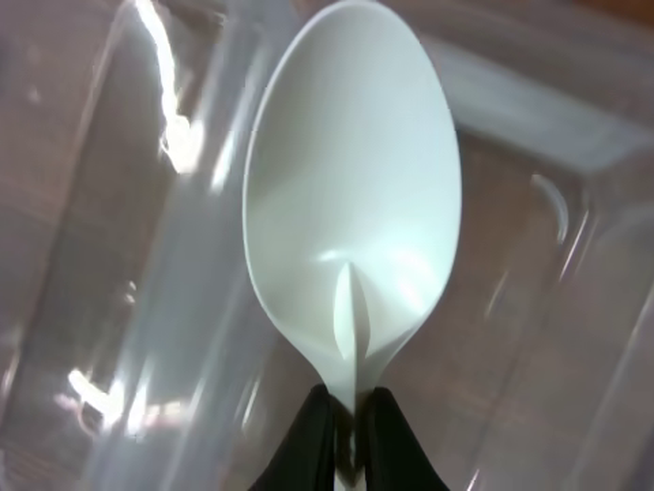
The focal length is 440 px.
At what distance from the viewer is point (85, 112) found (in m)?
0.234

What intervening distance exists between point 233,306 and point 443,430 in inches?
4.63

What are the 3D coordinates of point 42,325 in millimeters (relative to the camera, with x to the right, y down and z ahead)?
(-153, 43, 245)

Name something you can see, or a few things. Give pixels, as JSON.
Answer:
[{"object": "spoon", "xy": [354, 205]}]

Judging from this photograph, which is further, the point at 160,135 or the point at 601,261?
the point at 160,135

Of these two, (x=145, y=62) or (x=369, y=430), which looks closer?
(x=369, y=430)

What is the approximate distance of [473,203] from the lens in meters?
0.198

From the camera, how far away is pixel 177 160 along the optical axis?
0.225 meters

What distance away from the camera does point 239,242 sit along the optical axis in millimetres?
221

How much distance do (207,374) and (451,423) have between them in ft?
0.402

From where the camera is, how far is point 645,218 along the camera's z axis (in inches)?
7.24

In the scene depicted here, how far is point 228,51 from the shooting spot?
0.713 ft

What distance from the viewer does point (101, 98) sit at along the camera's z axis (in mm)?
232

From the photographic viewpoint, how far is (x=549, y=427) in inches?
7.71

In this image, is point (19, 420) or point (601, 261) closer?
point (601, 261)

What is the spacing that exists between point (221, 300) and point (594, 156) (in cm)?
18.7

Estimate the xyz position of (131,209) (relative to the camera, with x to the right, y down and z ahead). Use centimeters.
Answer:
(-10.0, -1.9, 23.1)

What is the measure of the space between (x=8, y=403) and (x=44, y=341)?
0.043m
